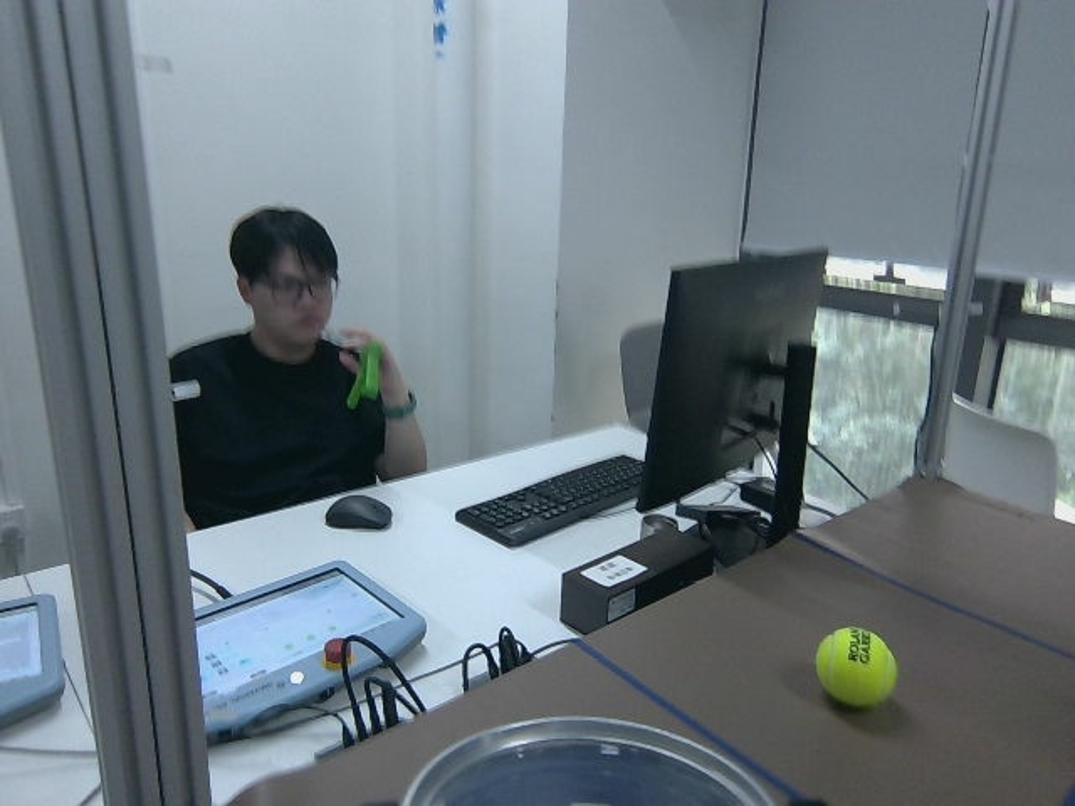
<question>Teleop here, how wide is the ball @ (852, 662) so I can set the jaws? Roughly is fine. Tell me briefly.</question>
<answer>Side to side, the width of the ball @ (852, 662) is about 3in.</answer>
